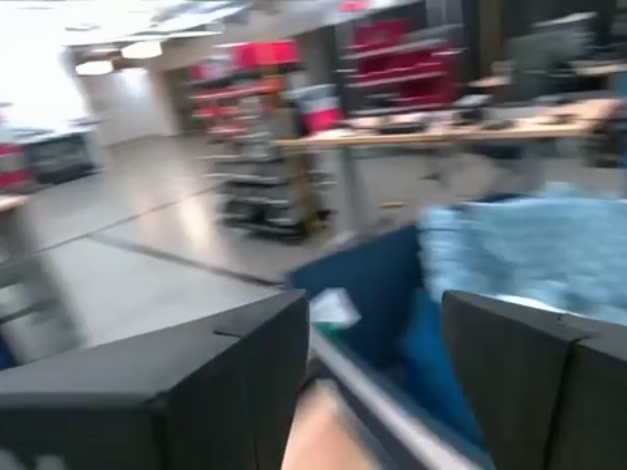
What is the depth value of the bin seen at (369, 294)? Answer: The camera is 0.41 m from the bin seen at (369, 294).
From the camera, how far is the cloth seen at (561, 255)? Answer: 0.32 m or so.
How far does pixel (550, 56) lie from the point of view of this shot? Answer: Somewhere near 2.12 m.
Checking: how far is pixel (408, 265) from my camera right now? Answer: 0.41 m.
